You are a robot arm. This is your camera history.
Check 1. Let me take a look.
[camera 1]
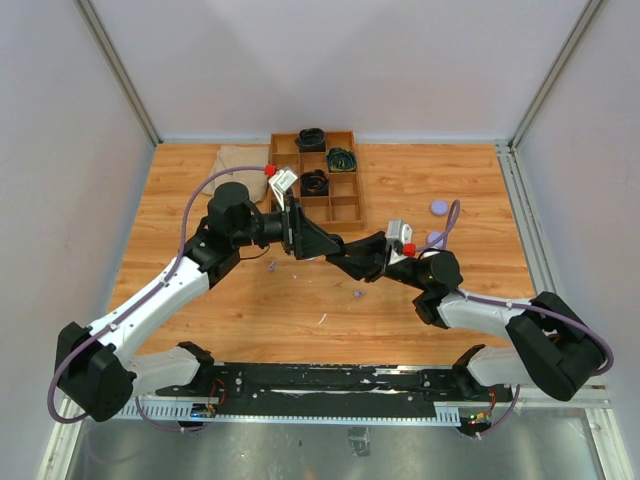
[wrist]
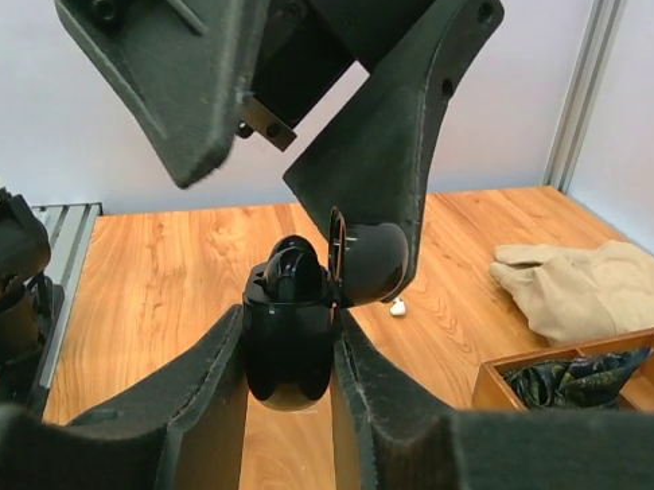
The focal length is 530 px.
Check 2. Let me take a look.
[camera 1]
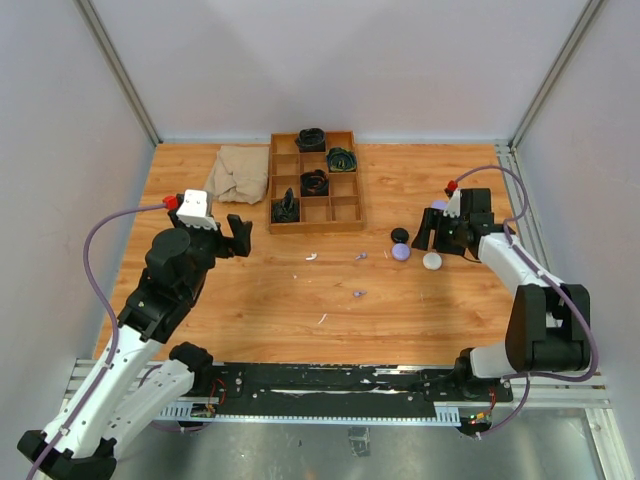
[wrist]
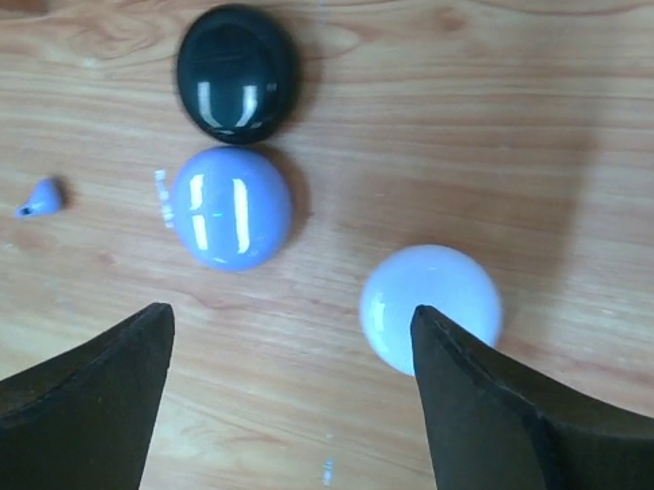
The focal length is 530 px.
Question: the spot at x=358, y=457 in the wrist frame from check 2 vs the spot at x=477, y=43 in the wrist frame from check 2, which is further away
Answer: The spot at x=358, y=457 in the wrist frame from check 2

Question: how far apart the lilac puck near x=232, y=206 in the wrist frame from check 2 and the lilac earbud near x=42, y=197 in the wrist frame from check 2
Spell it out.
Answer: One hundred six millimetres

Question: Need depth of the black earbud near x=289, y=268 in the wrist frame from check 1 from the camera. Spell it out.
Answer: One hundred ten millimetres

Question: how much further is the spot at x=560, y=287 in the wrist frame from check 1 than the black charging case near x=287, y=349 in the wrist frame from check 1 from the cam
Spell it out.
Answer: Four hundred four millimetres

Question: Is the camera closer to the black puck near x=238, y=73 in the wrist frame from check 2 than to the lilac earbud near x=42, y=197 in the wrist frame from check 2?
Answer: Yes

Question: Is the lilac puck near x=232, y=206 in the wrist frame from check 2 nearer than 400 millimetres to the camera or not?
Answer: Yes

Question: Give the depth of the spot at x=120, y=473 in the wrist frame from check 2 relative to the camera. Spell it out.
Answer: One hundred nine millimetres

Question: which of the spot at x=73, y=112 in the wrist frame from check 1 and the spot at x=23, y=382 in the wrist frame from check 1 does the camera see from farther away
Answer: The spot at x=73, y=112 in the wrist frame from check 1

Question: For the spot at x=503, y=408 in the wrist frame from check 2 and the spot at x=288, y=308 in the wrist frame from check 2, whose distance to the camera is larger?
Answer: The spot at x=288, y=308 in the wrist frame from check 2

